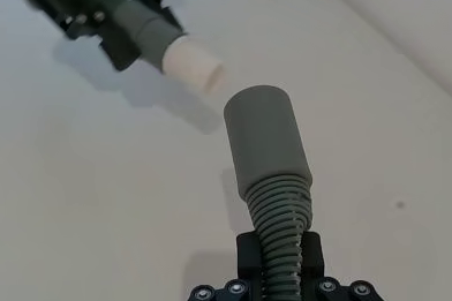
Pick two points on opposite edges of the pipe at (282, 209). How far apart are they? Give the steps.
Actual size ≈ 2.3 cm
Opposite edges: (251, 215), (311, 205)
Apparent size = √((311 − 251)² + (215 − 205)²) = 61 px
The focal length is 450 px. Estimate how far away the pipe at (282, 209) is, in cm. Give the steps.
Depth = focal length × actual size / apparent size = 450 × 2.3 / 61 = 17.0 cm
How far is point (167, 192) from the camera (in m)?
0.301
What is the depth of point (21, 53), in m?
0.352
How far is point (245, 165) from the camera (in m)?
0.180
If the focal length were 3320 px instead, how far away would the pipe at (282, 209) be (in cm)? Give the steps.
Depth = focal length × actual size / apparent size = 3320 × 2.3 / 61 = 125.2 cm
